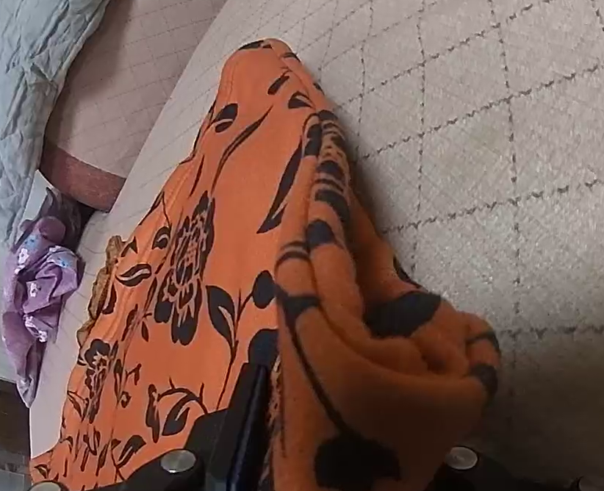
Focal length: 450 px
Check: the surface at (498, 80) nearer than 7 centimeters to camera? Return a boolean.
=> false
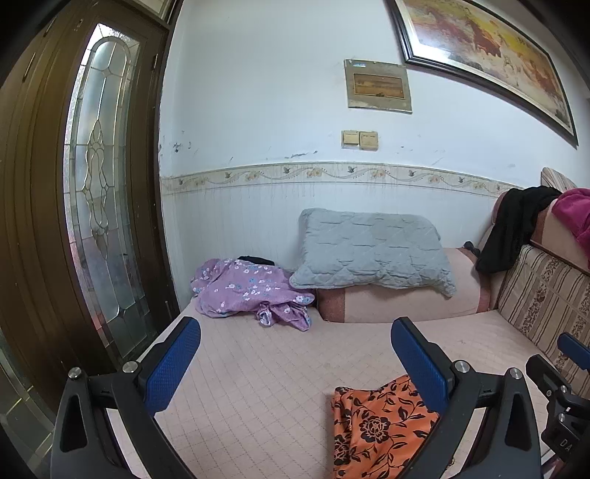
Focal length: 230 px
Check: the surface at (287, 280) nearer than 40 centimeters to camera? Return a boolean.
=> false
